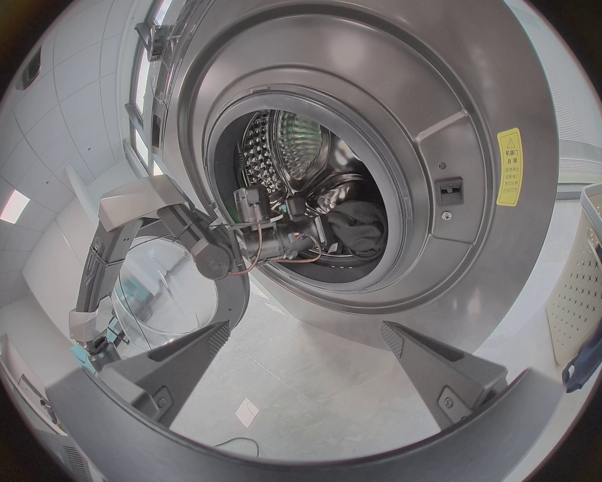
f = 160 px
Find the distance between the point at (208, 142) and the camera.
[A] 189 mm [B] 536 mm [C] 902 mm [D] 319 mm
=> A
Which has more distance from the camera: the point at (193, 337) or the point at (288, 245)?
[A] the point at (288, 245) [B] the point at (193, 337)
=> A
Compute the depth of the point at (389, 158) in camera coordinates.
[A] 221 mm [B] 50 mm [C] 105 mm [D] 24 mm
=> C
